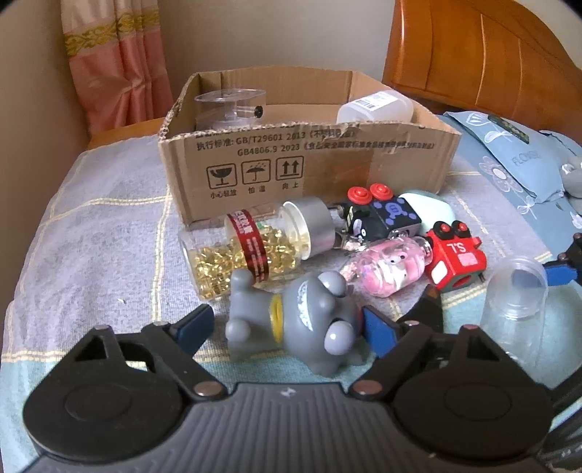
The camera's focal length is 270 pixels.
Q1. Distance of the grey hippo toy at (302,320) from the lens in millimetres? No need to be exact.
A1. about 118 mm

Q2. In this image, which is closer: the point at (132,169) or the cardboard box at (313,160)?
A2. the cardboard box at (313,160)

Q3. Work out how far the point at (409,81) is from the camera's viewpoint. I need it in millimetres. No need to be exact.
A3. about 656 mm

Q4. Tell me how far into the scene the point at (100,242) sits, measured from the camera. I need it in millimetres. No need to be exact.
A4. about 183 mm

Q5. How far off is the point at (206,116) from whoever took this picture in millimetres? No need to be exact.
A5. about 269 mm

Q6. I want to know how far the point at (505,194) is from the camera. I need it in millimetres. No need to be exact.
A6. about 474 mm

